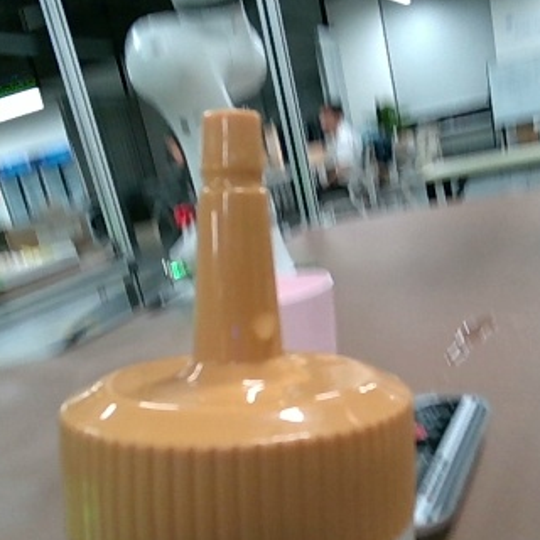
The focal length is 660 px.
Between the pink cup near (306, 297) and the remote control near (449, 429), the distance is twelve centimetres.
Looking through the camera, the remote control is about thirty-nine centimetres away.
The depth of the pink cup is thirty-six centimetres.
